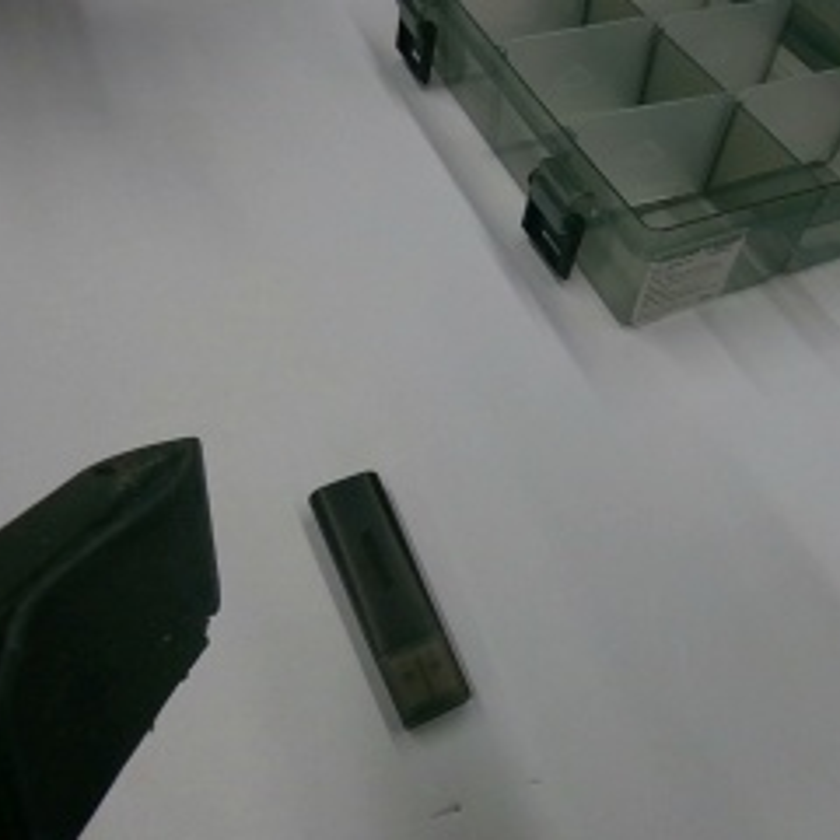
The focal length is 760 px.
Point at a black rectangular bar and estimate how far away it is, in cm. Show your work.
Pixel: (390, 603)
Opposite edges: (340, 483), (439, 714)
Apparent span = √((439 - 340)² + (714 - 483)²) = 251 px
Physical span ≈ 6.0 cm
Distance = focal length × physical span / apparent span = 760 × 6.0 / 251 = 18.2 cm
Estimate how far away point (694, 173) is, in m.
0.269
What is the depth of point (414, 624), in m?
0.173
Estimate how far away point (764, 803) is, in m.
0.166
